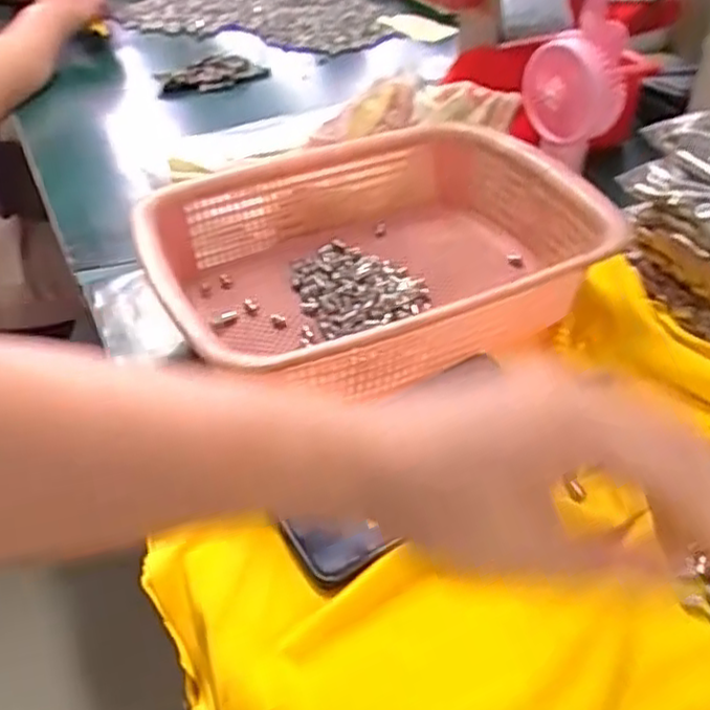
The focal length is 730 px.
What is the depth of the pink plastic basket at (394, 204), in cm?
51.0
